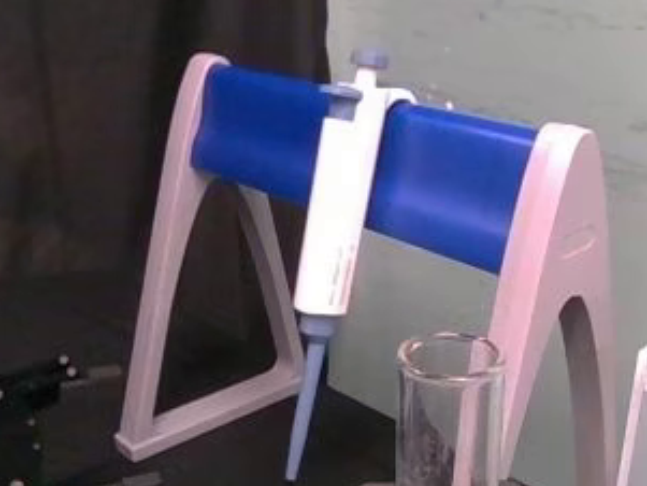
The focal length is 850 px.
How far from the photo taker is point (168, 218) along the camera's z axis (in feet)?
1.886

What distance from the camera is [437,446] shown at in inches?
5.33

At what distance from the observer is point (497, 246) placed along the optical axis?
1.276ft

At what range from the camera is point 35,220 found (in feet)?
2.955

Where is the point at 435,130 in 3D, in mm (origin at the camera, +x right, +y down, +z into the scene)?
(56, -56, 419)

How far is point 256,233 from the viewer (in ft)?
2.071

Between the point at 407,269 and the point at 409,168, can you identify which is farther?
the point at 407,269

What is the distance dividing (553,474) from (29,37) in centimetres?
71.0

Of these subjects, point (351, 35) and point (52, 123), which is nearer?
point (52, 123)

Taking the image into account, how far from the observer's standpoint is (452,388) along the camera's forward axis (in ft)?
0.433

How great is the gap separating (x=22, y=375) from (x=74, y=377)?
0.091 feet

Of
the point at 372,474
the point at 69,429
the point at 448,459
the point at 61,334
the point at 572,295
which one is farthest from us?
the point at 61,334

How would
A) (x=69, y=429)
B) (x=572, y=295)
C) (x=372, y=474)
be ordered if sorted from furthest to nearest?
(x=69, y=429) > (x=372, y=474) > (x=572, y=295)

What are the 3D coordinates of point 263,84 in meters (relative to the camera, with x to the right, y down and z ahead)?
(-0.036, -0.096, 0.514)

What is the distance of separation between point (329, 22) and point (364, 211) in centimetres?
60.7

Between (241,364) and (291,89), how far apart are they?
32.2 centimetres

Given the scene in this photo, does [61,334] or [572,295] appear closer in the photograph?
[572,295]

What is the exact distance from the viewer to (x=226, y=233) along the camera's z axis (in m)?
1.019

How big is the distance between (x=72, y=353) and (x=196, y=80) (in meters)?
0.318

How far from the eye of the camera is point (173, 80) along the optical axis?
913 millimetres

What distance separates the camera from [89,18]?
0.855 metres

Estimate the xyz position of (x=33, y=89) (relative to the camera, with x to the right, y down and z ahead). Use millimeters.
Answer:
(-284, -152, 848)

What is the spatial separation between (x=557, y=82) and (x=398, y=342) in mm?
403
